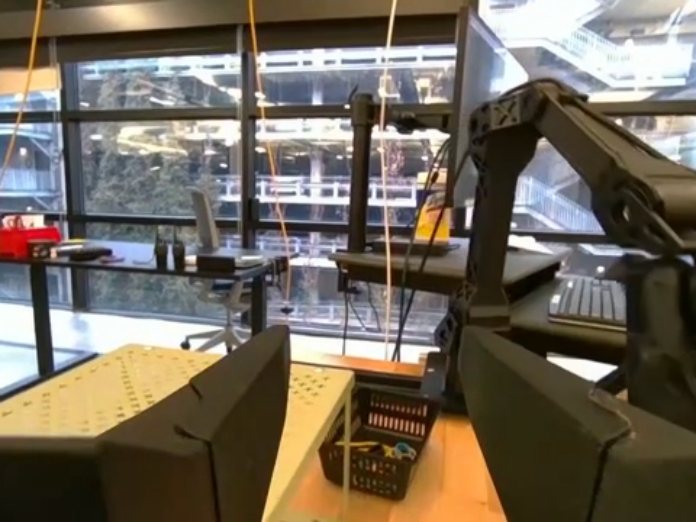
Prompt: Of the surface at <305, 55> and the surface at <679, 299>, which has the smaller depth?
Response: It's the surface at <679, 299>.

Prompt: depth from camera for the surface at <199, 181>
(in metres)
Response: Close to 3.48 m.

Prompt: So how far is the surface at <238, 31> from the surface at <199, 181>? (in metres)
Response: About 1.10 m.

Prompt: From this vantage point, how far off is the surface at <534, 212>? (in metres)
Response: Around 3.17 m.

Prompt: What distance separates the surface at <65, 109> from the camera? (in metres)
Response: 3.57 m, roughly.

